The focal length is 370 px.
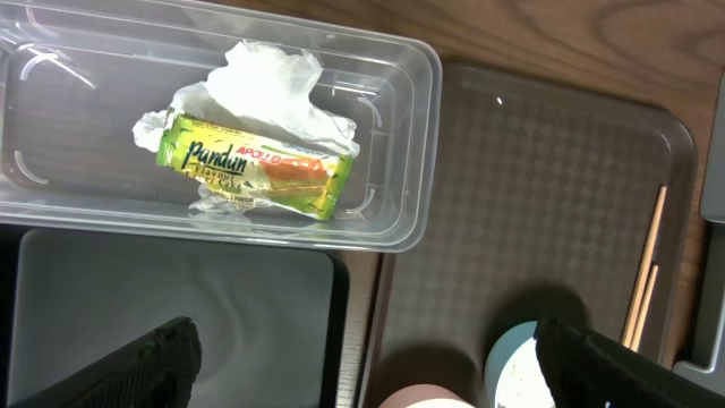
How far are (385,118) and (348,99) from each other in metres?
0.037

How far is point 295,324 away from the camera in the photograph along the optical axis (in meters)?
0.324

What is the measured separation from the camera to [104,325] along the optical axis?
30.0 cm

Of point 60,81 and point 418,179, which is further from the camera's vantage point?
point 60,81

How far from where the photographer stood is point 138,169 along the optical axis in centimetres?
29.8

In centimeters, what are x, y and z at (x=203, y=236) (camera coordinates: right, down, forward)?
(-9.6, 1.9, 21.9)

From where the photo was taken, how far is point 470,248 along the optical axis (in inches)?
13.60

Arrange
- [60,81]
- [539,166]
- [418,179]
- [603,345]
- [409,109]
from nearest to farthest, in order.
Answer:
[603,345], [418,179], [409,109], [60,81], [539,166]

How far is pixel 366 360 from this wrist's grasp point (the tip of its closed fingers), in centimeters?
26.1

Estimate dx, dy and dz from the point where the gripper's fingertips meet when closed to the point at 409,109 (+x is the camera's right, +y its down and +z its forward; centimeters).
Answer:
(3.2, -10.0, 16.2)

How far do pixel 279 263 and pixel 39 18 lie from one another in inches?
10.04

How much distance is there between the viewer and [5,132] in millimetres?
283

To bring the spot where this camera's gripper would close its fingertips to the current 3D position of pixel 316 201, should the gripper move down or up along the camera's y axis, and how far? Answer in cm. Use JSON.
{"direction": "up", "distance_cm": 3.7}

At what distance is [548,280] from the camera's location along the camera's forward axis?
1.177 ft

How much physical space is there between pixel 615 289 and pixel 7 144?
55.6cm

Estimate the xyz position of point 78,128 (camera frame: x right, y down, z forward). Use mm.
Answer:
(-229, -61, 291)

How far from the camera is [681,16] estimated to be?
1.219 feet

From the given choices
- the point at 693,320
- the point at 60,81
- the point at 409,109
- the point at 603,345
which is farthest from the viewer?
the point at 693,320

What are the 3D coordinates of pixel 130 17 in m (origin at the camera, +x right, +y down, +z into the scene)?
(-0.153, -0.122, 0.237)

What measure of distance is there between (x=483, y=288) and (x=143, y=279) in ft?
0.985

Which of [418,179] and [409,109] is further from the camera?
[409,109]

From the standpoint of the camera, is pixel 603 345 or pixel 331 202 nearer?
pixel 603 345

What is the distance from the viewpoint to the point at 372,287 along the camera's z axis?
332mm

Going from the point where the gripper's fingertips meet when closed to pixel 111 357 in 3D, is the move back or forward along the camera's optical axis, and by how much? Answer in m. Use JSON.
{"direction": "back", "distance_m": 0.026}

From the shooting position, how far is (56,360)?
295 millimetres

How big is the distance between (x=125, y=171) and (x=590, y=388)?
13.16 inches

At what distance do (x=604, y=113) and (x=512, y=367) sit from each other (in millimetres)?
261
